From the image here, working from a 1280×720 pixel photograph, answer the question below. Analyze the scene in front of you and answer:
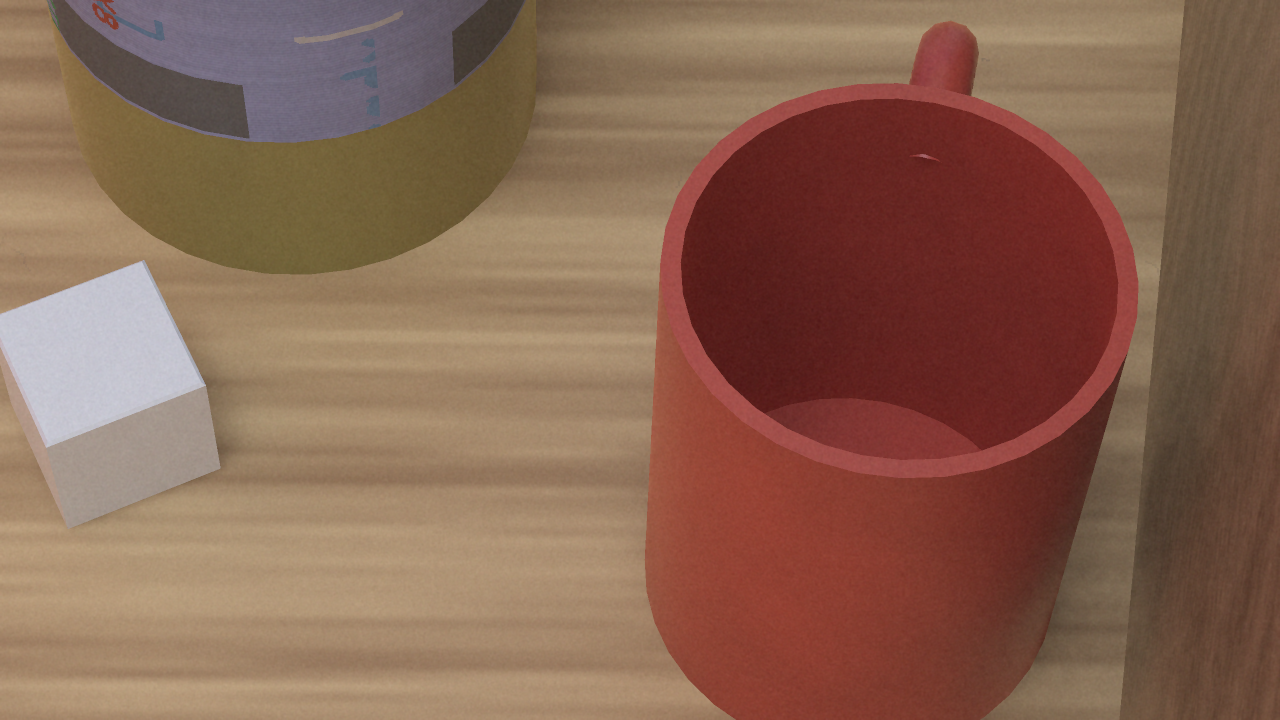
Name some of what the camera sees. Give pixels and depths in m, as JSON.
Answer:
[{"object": "mug", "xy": [882, 343], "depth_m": 0.525}]

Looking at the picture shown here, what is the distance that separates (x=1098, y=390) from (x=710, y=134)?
15.3 centimetres

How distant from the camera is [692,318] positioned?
1.595 ft

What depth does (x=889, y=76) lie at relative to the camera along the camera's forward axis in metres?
0.585

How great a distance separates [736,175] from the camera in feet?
1.537

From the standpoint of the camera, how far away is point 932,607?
46.6 centimetres

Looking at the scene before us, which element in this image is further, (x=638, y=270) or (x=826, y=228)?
(x=638, y=270)

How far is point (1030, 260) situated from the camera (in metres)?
0.485

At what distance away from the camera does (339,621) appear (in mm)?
519

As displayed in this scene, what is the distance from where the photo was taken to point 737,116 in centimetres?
57.9

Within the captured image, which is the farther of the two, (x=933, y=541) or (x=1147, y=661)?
(x=1147, y=661)

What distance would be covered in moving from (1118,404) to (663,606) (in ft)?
0.312

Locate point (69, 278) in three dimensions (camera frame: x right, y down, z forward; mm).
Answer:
(-103, -15, 556)

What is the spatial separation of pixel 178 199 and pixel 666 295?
5.15 inches

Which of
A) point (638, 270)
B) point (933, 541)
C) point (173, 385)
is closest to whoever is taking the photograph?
point (933, 541)

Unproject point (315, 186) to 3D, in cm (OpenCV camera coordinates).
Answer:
(-5.7, -3.0, 53.5)

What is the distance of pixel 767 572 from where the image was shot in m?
0.465

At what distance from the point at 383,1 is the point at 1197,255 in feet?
0.457
